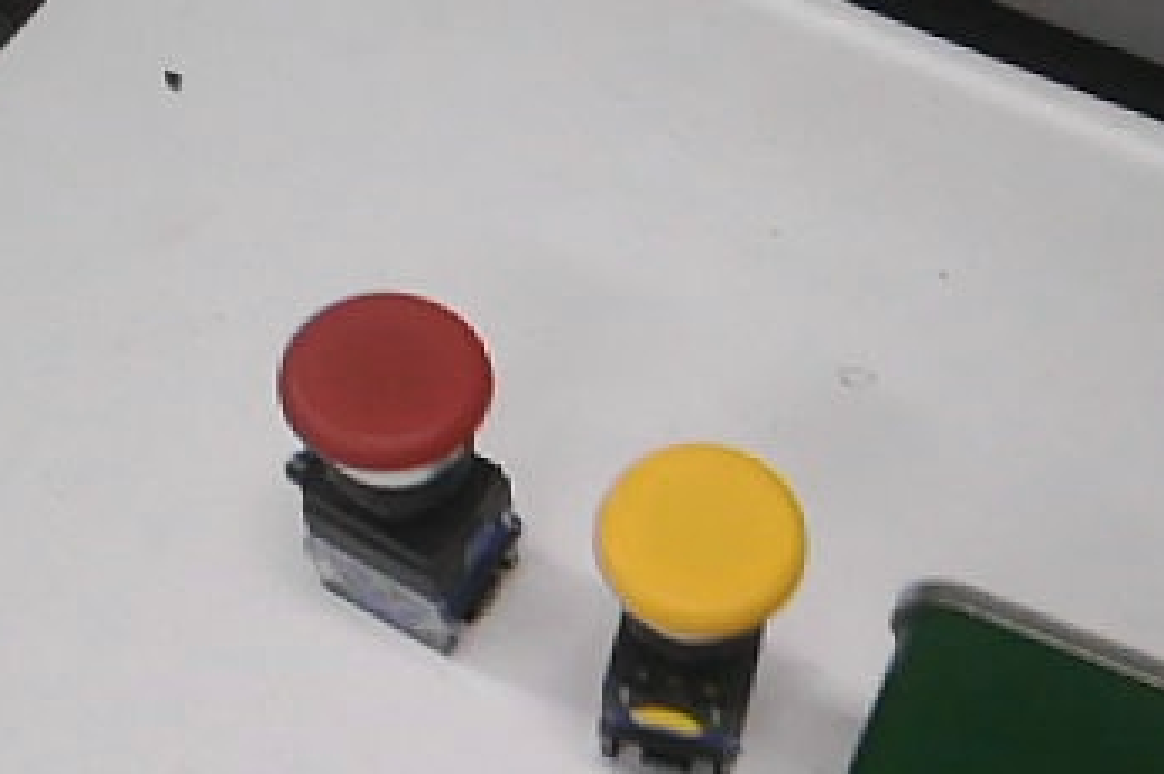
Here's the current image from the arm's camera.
The Euclidean distance from the yellow button at (698,530) to the red button at (385,381) measures 6.4 cm.
For the red button at (385,381), the width is 3.8 cm.
The physical width of the yellow button at (698,530) comes out to 3.7 cm.
